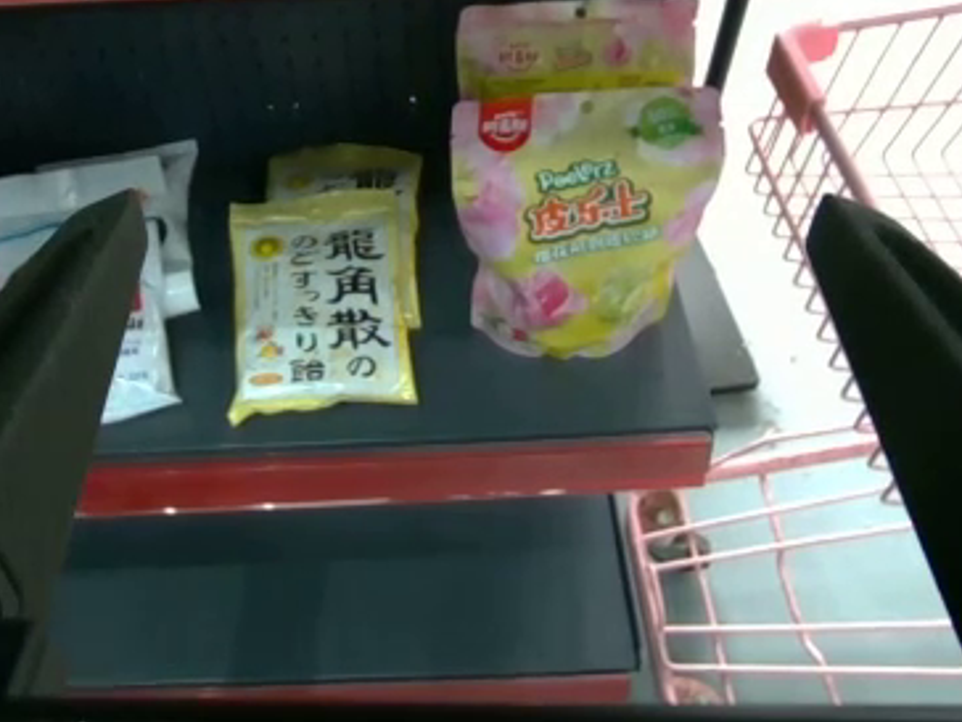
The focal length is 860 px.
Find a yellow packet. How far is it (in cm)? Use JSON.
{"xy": [318, 252], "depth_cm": 67.1}
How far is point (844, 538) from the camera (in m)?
1.085
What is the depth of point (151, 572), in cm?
96.5
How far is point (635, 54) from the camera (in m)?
0.600
